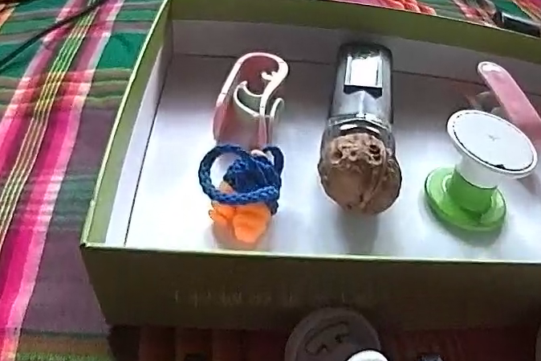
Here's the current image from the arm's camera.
Which way, left or right, should the walnut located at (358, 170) be pushed, as seen from the camera, to bring it to the middle of the picture?
A: right
B: left
Answer: B
Does the walnut fall inside the left half of the frame?
A: no
B: yes
Answer: A
